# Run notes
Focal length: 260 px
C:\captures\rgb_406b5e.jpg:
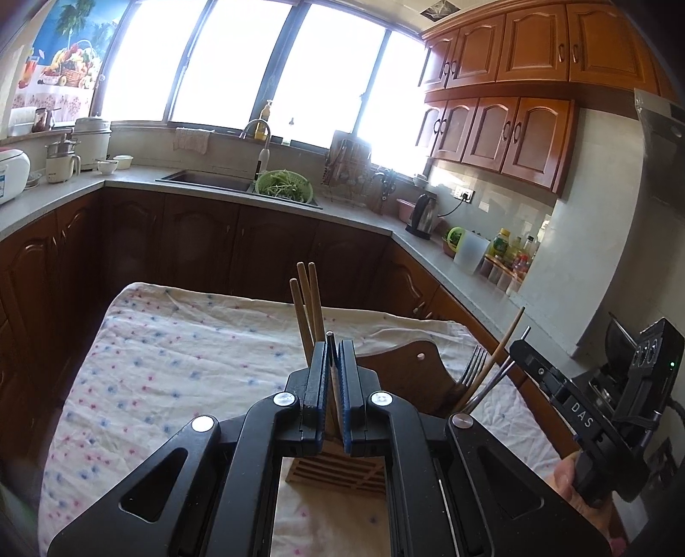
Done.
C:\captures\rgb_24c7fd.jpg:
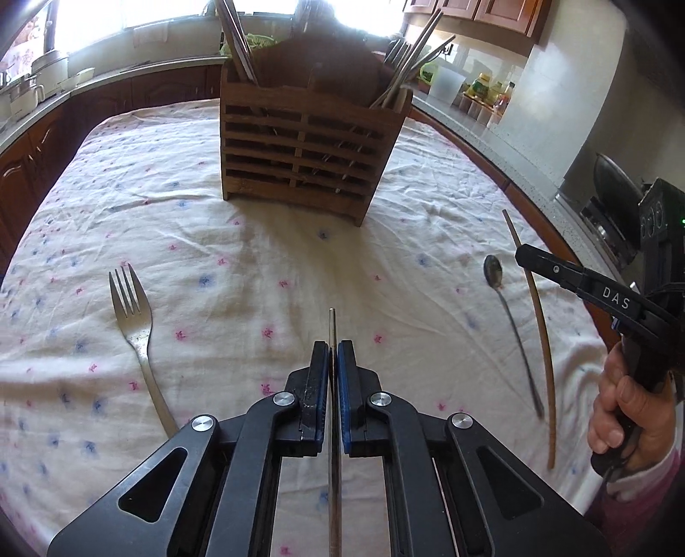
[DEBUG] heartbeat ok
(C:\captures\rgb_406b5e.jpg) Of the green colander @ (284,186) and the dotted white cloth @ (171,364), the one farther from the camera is the green colander.
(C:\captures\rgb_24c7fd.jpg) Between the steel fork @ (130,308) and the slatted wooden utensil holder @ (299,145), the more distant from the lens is the slatted wooden utensil holder.
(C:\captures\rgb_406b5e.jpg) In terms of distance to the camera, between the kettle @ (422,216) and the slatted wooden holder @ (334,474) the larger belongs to the kettle.
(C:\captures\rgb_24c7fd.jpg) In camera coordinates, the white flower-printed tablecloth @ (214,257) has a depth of 194 millimetres.
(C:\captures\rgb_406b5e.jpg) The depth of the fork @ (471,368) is 224 millimetres.
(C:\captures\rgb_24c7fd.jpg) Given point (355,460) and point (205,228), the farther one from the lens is point (205,228).
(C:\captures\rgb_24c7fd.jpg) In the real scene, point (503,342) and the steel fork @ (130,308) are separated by 315 millimetres, point to point.
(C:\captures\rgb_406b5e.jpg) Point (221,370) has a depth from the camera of 337 millimetres.
